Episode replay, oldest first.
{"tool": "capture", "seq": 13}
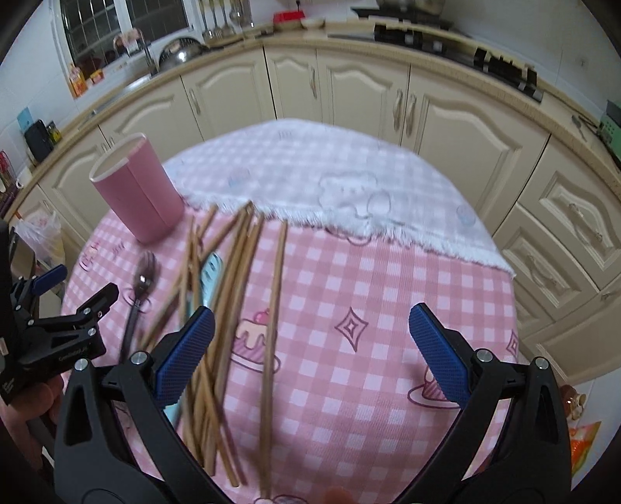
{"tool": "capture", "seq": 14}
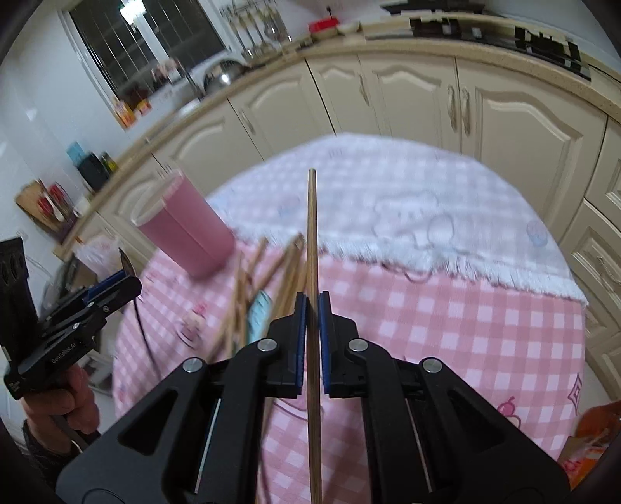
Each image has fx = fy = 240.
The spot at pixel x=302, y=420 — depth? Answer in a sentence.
The spot at pixel x=302, y=420 has a depth from the camera of 139 mm.
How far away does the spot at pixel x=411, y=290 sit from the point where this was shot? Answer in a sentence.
Seen from the camera, the spot at pixel x=411, y=290 lies at a depth of 173 mm.
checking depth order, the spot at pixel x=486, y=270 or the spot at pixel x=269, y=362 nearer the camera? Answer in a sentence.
In the comparison between the spot at pixel x=486, y=270 and the spot at pixel x=269, y=362, the closer to the camera is the spot at pixel x=269, y=362.
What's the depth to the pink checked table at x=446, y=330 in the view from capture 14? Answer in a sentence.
Seen from the camera, the pink checked table at x=446, y=330 in the view from capture 14 lies at a depth of 143 mm.
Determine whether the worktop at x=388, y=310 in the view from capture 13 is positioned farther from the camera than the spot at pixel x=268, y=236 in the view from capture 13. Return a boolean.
false
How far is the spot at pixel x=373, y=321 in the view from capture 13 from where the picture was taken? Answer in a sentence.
From where the picture was taken, the spot at pixel x=373, y=321 in the view from capture 13 is about 174 mm away.
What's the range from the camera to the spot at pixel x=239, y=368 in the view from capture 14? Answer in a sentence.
The spot at pixel x=239, y=368 in the view from capture 14 appears at a camera distance of 61 mm.
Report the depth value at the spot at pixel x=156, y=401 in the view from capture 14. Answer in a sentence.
As far as I can tell, the spot at pixel x=156, y=401 in the view from capture 14 is 43 mm from the camera.
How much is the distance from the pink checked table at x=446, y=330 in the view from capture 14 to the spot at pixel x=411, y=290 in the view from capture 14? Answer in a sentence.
The direct distance between the pink checked table at x=446, y=330 in the view from capture 14 and the spot at pixel x=411, y=290 in the view from capture 14 works out to 43 mm.
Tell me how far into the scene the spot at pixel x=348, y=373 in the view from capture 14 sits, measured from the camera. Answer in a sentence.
The distance from the camera to the spot at pixel x=348, y=373 in the view from capture 14 comes out to 65 mm.
